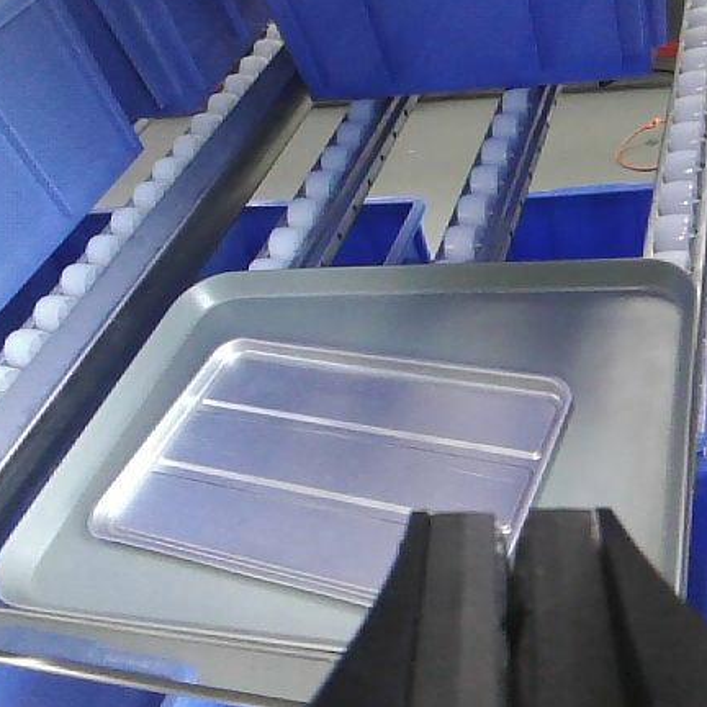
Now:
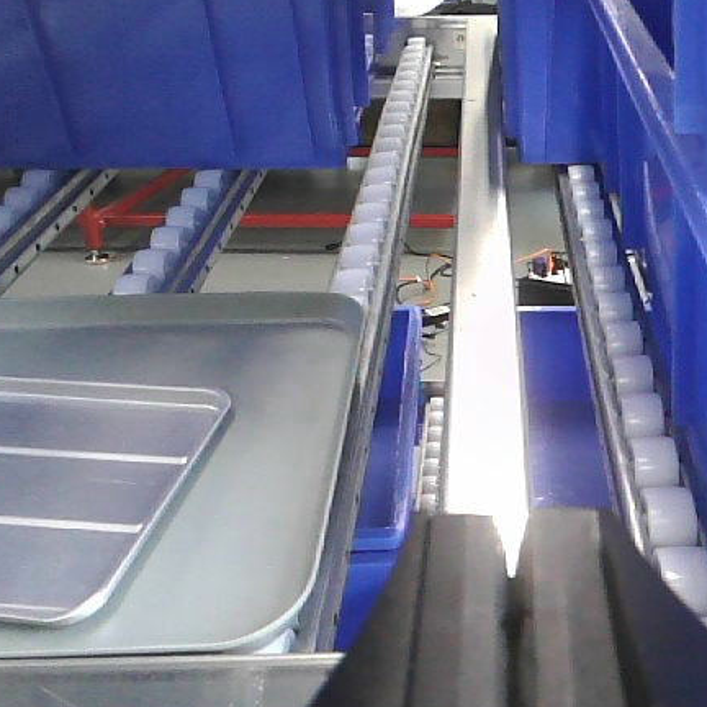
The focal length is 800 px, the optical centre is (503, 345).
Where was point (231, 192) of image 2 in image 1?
[539, 111]
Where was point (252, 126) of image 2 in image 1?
[559, 42]
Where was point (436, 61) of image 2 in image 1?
out of view
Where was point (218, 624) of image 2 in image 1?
hidden
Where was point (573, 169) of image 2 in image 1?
out of view
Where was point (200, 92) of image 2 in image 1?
[506, 12]
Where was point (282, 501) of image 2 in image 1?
[632, 511]
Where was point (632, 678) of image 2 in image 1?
on the gripper
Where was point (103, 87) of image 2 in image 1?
[414, 17]
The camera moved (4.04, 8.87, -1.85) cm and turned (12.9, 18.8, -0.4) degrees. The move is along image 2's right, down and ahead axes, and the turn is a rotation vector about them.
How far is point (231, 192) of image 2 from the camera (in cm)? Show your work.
In image 1: (539, 111)
Lens distortion: small
Corrected for the turn = (539, 111) rotated by (-12.9, -18.8, 0.4) degrees = (274, 293)
Shift in y = 293 - 192 = 101 px
Pixels from centre = 293 - 345 = -52 px
Depth = (focal length * move down - pixels from centre * move ahead) / shift = (800 * 8.87 - (-52) * (-1.85)) / 101 = (7096 - 96.2) / 101 = 6999.8 / 101 = 69.3 cm
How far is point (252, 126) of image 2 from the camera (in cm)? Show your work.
In image 1: (559, 42)
Lens distortion: small
Corrected for the turn = (559, 42) rotated by (-12.9, -18.8, 0.4) degrees = (297, 230)
Shift in y = 230 - 126 = 104 px
Pixels from centre = 230 - 345 = -115 px
Depth = (focal length * move down - pixels from centre * move ahead) / shift = (800 * 8.87 - (-115) * (-1.85)) / 104 = (7096 - 212.75) / 104 = 6883.25 / 104 = 66.2 cm
